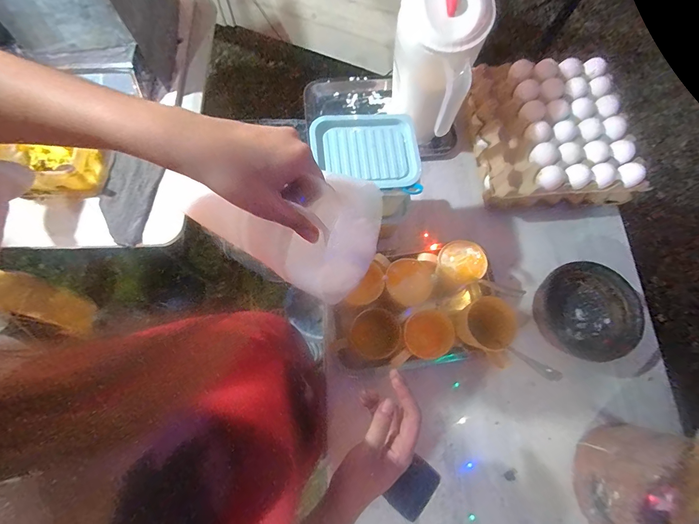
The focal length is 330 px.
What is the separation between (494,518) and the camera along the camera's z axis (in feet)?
1.72

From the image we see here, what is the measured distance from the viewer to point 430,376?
0.57 meters

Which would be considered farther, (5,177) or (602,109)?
(602,109)

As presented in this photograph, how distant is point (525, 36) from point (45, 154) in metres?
2.51

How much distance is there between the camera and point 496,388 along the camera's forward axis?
1.886 feet

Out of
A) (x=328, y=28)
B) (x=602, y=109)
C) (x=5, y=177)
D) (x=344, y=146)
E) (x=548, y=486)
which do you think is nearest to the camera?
(x=5, y=177)

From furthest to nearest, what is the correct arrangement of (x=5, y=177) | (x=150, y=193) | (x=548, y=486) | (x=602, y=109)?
(x=150, y=193) → (x=602, y=109) → (x=548, y=486) → (x=5, y=177)

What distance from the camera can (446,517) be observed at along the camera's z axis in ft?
1.72

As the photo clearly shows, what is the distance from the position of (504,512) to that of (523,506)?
0.103 feet

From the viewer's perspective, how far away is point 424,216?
0.66 metres

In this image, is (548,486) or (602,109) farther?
(602,109)

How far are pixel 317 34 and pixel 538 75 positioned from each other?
2.949 feet

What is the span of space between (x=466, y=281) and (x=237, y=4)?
135.5 cm

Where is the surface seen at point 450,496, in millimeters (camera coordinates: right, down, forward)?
(161, 375, 530)

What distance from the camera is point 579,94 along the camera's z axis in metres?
0.64

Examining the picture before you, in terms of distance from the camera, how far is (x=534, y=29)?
2.04 m

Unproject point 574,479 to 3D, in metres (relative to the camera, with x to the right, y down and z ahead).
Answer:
(0.349, 0.337, 0.516)

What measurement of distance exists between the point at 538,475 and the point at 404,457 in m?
0.35

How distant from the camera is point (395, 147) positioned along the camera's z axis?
0.47 m

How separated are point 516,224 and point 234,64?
1812 millimetres

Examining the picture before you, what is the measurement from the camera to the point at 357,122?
0.48 metres

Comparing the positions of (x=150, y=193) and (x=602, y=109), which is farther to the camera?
(x=150, y=193)

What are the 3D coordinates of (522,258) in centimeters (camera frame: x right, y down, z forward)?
(33.5, -0.7, 64.6)
